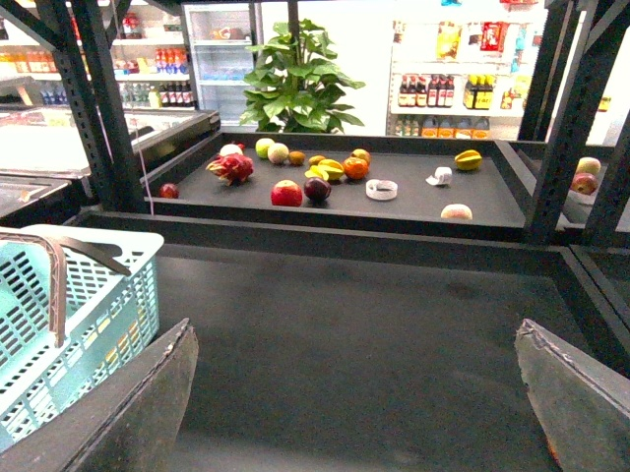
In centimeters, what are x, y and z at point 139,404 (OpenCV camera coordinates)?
(-3.2, 3.0, 7.2)

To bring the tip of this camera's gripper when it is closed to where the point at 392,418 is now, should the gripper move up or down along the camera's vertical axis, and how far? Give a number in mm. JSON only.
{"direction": "down", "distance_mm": 235}

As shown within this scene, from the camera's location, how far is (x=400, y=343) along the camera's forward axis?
0.692 m

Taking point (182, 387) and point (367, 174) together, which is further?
point (367, 174)

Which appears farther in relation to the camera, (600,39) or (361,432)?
(600,39)

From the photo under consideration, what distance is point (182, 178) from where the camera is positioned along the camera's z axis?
1.331m

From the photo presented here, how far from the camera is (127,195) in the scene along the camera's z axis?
0.992m

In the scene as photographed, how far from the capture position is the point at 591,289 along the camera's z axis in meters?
0.724

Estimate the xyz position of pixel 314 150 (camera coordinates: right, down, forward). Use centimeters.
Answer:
(-0.3, -36.7, 159.9)

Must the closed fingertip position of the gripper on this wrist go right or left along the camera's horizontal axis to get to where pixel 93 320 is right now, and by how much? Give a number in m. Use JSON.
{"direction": "left", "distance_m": 0.276}

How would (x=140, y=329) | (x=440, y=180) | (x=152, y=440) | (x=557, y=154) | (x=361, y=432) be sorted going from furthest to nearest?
(x=440, y=180), (x=557, y=154), (x=140, y=329), (x=361, y=432), (x=152, y=440)

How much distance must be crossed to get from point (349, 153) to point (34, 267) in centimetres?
115.6

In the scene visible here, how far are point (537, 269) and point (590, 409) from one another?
88.3 cm

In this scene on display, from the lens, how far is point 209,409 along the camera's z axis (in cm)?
58.3

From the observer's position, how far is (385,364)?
2.135ft

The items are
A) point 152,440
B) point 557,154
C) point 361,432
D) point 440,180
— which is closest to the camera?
point 152,440

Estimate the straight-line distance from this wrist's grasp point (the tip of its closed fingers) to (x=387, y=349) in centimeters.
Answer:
61.3

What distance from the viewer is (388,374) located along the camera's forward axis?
2.082ft

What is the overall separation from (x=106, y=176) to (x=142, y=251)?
1.520 feet

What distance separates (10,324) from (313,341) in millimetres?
492

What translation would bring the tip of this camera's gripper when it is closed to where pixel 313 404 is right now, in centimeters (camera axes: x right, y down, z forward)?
(-1.0, 22.5, 48.8)

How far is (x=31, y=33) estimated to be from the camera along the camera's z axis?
75.1 cm

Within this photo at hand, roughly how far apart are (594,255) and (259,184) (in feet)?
3.068

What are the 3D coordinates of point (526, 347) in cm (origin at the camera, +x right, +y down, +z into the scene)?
(5.1, 2.6, 9.5)

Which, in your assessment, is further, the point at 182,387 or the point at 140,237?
the point at 140,237

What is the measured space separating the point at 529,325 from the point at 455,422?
0.536 meters

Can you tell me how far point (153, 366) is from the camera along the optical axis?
0.078 m
